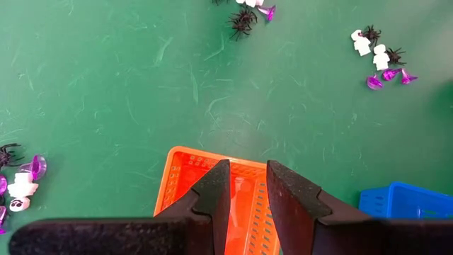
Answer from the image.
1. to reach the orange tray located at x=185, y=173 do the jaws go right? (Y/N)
N
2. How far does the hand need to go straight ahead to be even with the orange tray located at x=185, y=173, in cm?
12.0 centimetres forward.
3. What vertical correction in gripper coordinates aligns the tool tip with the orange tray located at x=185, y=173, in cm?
7.4 centimetres down.
